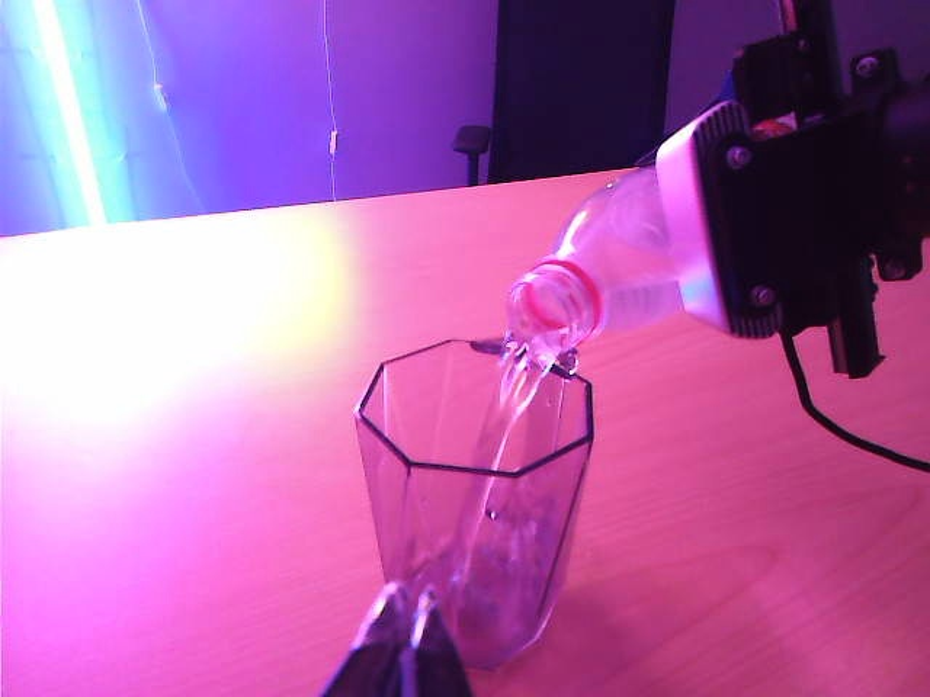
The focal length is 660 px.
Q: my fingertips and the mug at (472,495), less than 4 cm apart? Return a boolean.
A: False
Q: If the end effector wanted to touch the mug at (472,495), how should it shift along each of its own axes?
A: Right: 0.7 cm, down: 5.4 cm and forward: 8.7 cm
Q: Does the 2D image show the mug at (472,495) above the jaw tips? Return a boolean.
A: True
